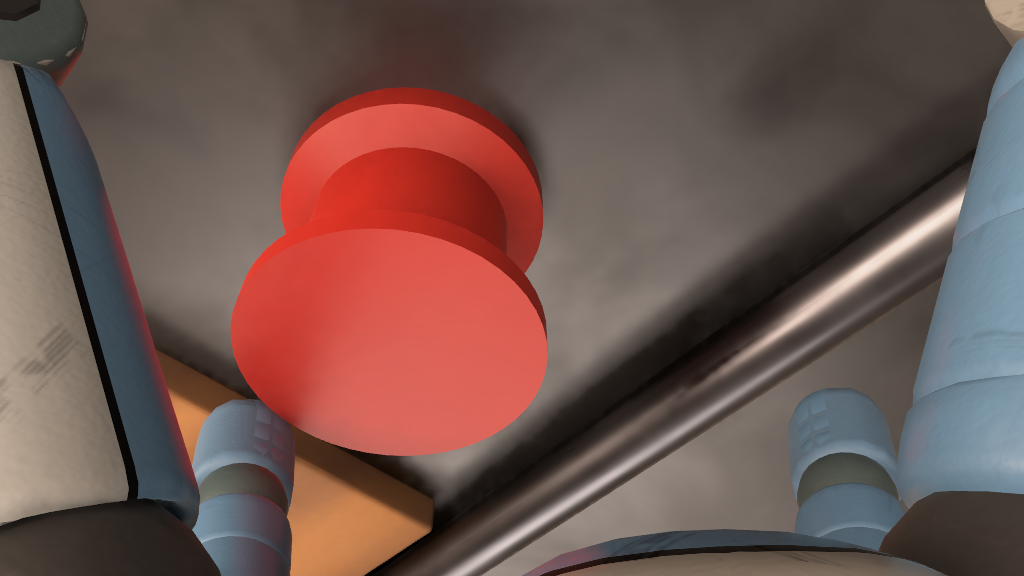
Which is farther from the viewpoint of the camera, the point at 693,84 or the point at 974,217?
the point at 693,84

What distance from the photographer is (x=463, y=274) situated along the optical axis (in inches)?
6.59

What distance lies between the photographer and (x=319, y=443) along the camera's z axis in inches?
11.08

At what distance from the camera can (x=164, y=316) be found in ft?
0.82

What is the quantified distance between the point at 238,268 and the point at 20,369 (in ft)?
0.63

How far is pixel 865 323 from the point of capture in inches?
8.71

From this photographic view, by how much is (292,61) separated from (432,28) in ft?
0.11

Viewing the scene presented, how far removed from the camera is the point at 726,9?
0.625 ft

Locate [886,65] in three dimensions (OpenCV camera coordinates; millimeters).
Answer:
(86, -51, 199)

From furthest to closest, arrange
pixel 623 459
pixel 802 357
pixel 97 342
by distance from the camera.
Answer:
pixel 623 459 > pixel 802 357 > pixel 97 342

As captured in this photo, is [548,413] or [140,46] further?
[548,413]

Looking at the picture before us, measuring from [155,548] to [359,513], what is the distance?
244 mm

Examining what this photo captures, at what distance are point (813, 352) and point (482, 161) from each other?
101 mm

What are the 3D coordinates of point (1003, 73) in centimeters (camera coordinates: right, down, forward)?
(4.0, -1.8, 7.1)

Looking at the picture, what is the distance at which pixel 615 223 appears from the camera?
228mm

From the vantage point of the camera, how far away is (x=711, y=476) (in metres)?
0.30

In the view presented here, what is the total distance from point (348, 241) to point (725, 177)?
0.10 m

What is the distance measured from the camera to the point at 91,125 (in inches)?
8.29

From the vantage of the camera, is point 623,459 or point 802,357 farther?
point 623,459

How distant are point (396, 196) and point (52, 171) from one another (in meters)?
0.12

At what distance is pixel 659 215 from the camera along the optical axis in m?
0.23

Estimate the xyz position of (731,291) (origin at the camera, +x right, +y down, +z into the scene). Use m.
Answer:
(0.062, 0.001, 0.243)

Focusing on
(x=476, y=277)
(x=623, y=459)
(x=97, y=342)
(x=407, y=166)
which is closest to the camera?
(x=97, y=342)
